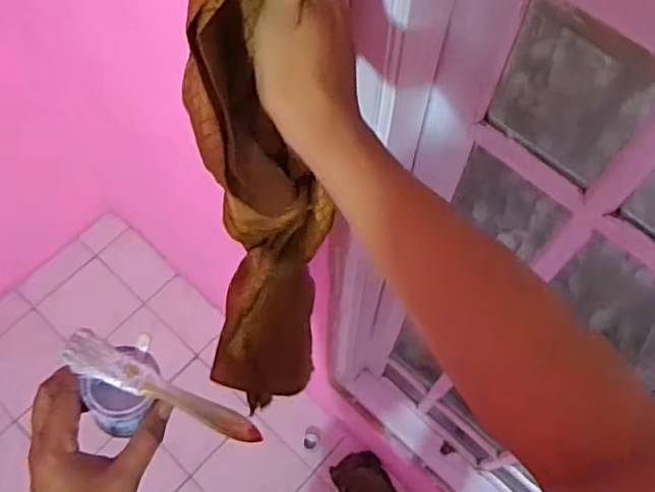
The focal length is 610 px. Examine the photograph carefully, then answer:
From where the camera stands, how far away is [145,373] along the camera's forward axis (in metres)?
0.46

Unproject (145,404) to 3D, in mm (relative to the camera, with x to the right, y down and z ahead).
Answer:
(-136, 118, 453)

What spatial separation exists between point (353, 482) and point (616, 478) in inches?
76.73

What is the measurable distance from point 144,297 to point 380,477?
1173mm

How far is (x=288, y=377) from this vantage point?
72.4 cm

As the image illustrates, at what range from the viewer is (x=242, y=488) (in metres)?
2.15

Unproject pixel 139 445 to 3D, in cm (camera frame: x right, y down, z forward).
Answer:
(-14.1, 15.0, 45.5)

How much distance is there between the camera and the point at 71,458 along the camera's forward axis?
436 millimetres

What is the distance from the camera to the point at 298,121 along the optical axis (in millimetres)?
350

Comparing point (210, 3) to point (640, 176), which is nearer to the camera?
point (210, 3)

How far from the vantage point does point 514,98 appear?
73.3cm

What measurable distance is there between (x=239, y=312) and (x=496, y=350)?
0.38m

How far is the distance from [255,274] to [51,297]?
6.897ft

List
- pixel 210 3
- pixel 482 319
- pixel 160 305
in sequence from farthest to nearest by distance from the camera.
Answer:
pixel 160 305 > pixel 482 319 > pixel 210 3

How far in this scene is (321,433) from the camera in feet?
7.07

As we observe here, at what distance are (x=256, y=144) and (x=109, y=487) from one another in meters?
0.27

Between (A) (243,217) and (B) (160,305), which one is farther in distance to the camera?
(B) (160,305)

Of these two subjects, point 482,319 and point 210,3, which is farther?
point 482,319

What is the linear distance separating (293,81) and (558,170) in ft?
1.12

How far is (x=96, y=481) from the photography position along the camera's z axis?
1.446ft

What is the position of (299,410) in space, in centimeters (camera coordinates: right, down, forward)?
(-10.0, 58.8, 217.1)

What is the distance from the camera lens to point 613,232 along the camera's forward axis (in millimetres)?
576

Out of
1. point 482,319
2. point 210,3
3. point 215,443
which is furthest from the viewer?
point 215,443
